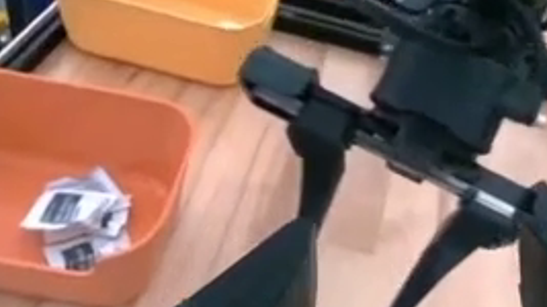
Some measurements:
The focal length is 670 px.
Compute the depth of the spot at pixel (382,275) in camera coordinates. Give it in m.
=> 0.504 metres
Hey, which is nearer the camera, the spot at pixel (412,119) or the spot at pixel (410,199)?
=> The spot at pixel (412,119)
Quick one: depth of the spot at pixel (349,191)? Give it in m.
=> 0.564 metres
